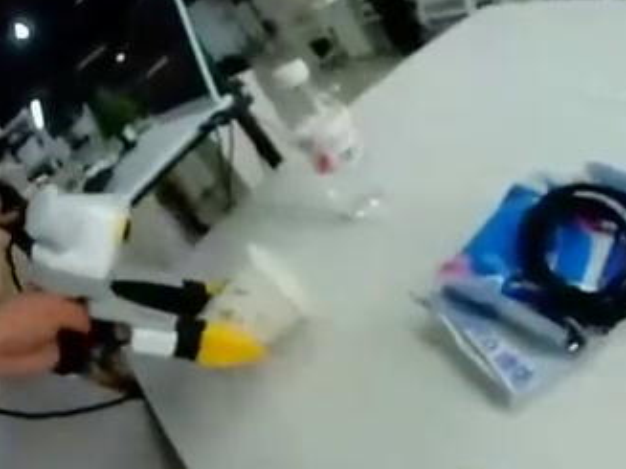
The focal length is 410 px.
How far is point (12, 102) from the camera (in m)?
3.258
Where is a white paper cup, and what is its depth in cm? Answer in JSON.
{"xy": [261, 299], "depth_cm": 29.6}
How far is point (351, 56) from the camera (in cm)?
374.5
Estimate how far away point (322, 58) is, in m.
4.028
